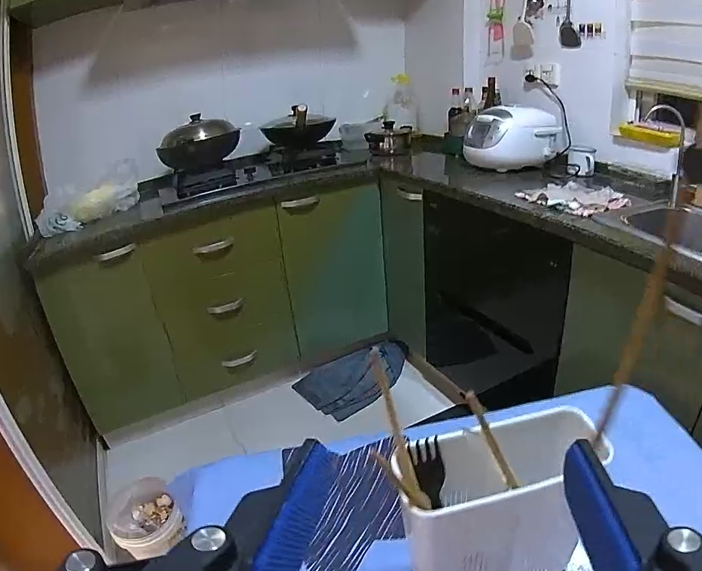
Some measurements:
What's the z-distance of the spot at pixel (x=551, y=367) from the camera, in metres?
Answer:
Roughly 1.107 m from the viewpoint.
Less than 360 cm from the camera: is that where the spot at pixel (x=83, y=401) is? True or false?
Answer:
true
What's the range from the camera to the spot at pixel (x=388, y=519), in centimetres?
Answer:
Approximately 41.2 cm.
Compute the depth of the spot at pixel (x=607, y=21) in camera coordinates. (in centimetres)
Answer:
The depth is 119.1 cm.
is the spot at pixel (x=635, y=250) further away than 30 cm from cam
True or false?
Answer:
true
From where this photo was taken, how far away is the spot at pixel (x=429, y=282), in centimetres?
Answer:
Estimated at 156.3 cm.
